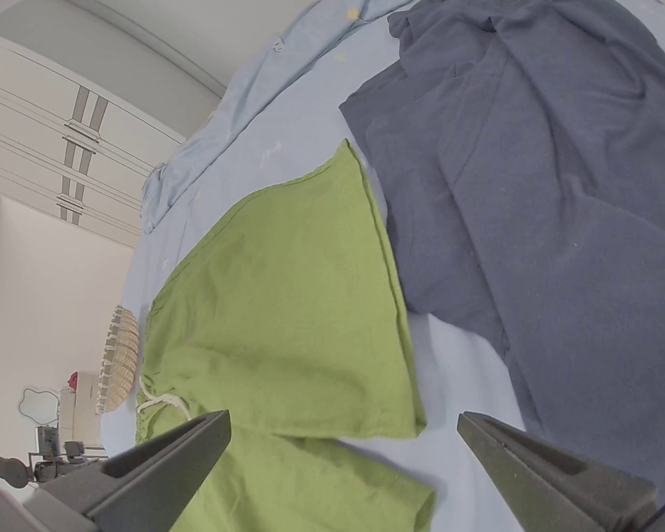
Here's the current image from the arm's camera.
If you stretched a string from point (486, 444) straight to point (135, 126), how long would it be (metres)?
approx. 1.616 metres
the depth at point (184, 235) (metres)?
approx. 0.524 metres
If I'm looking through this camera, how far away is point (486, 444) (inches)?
approx. 2.4 inches
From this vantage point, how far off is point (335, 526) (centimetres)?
approx. 11.0 centimetres
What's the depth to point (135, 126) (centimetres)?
approx. 100.4 centimetres
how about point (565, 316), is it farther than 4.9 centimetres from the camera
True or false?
true
